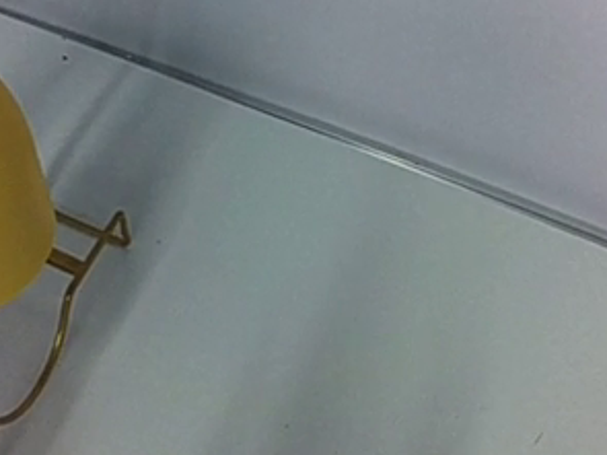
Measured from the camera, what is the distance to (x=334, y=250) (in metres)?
0.52

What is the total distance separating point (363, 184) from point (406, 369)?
164 mm

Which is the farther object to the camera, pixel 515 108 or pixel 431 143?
pixel 431 143

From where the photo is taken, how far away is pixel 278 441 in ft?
1.40

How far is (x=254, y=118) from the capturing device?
1.939ft

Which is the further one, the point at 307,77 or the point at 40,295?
the point at 307,77

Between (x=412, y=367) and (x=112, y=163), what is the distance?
0.27 m

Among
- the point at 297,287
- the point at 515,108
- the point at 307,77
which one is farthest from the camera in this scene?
the point at 307,77

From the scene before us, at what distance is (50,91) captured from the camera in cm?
57.5

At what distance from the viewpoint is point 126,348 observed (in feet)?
1.47

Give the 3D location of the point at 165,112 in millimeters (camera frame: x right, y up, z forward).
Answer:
(-116, 96, 582)

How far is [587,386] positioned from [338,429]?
191mm

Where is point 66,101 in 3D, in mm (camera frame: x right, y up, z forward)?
(-201, 104, 571)

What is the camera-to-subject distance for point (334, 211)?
1.788 ft

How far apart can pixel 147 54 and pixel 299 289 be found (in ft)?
0.95

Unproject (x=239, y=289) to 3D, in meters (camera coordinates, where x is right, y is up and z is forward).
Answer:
(-0.044, -0.043, 0.491)

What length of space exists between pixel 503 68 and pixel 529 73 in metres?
0.02

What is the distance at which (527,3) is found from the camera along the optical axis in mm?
476

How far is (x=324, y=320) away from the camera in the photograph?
48.7cm

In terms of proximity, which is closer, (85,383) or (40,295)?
(85,383)

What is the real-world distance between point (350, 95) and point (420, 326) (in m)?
0.21

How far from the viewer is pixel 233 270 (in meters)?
0.50

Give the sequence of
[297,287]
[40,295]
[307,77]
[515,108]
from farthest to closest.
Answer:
[307,77], [515,108], [297,287], [40,295]
